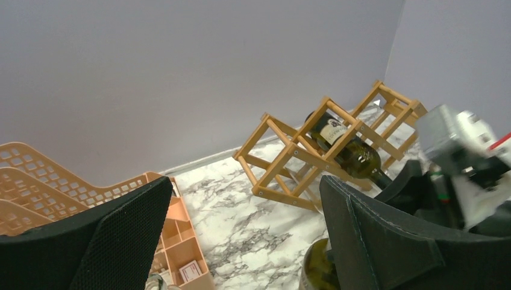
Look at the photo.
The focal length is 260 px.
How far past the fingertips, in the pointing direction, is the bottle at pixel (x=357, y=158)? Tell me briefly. That'd be 24.4 cm.
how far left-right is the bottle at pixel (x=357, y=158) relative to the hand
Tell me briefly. About 21.4 cm right, I think.
